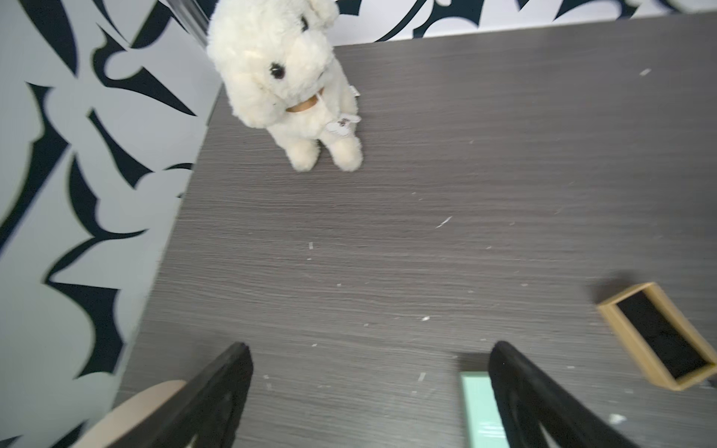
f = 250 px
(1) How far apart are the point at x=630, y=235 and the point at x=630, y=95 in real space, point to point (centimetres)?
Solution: 20.9 centimeters
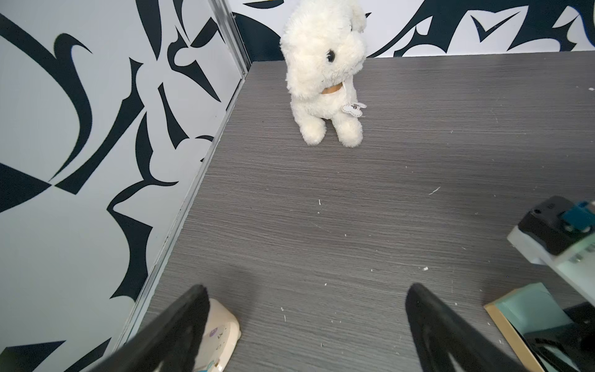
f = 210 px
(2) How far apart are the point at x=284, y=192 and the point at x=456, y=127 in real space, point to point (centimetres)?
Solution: 34.0 centimeters
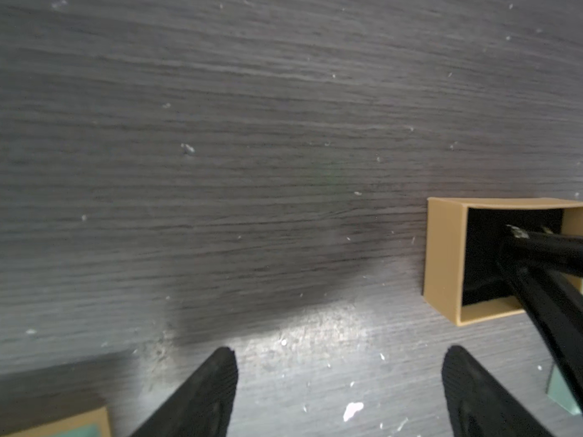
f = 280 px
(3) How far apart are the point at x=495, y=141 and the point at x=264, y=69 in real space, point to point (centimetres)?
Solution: 11.7 centimeters
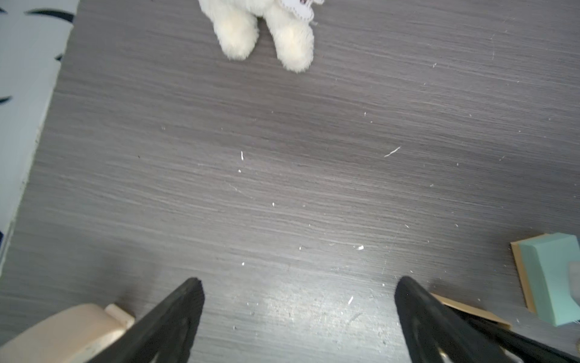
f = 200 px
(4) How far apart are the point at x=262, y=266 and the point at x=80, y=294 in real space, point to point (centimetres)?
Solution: 20.6 centimeters
